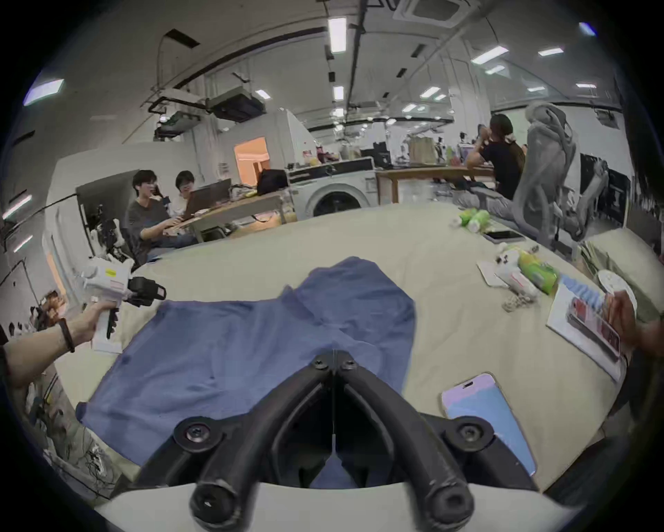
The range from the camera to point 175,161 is 3.955 m.
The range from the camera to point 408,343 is 0.240 m.
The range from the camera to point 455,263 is 0.383 m.
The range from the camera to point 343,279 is 0.387 m.
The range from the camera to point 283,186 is 1.250 m.
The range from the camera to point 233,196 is 1.340 m.
